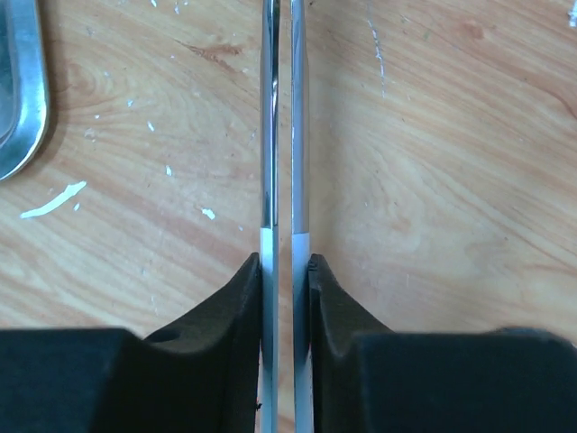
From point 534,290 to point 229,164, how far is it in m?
0.15

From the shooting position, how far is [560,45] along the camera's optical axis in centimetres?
16.1

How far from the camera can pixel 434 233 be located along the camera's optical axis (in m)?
0.17

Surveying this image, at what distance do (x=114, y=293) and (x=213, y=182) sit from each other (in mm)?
68

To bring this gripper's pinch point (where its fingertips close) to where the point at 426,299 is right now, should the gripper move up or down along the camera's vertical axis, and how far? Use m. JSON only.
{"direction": "down", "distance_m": 0.019}

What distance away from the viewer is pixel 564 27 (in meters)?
0.16

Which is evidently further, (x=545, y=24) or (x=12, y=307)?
(x=12, y=307)

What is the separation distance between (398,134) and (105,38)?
5.38 inches

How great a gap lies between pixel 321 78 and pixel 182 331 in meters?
0.13

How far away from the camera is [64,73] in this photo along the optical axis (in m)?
0.18

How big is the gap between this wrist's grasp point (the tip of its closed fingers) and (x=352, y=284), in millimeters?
39

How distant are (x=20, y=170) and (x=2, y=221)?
25 mm

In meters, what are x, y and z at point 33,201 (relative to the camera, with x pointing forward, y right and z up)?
(0.180, -0.116, 0.007)

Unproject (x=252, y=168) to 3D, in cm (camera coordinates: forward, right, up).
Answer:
(17.3, -1.6, 2.1)

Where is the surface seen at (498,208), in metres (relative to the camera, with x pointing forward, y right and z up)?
(0.167, 0.093, 0.003)

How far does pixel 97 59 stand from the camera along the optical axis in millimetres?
175

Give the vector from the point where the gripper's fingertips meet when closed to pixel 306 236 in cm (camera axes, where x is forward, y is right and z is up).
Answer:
(-1.2, 0.6, 1.2)

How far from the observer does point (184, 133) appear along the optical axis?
17.4cm

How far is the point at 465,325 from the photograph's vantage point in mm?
170

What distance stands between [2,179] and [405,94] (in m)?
0.18

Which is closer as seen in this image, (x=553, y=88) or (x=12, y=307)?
(x=553, y=88)

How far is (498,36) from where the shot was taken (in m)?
0.16

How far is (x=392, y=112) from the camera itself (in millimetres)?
168

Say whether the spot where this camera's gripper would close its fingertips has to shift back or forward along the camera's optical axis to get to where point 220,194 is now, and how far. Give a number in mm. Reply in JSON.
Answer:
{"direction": "forward", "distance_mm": 25}
